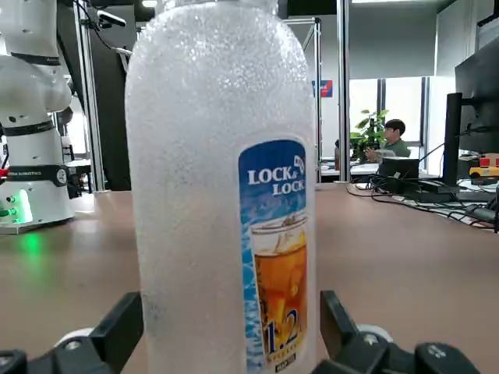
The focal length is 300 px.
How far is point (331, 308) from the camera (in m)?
0.12
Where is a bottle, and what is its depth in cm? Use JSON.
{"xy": [221, 99], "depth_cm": 10.9}
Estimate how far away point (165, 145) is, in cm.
11.4
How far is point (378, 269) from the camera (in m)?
0.41
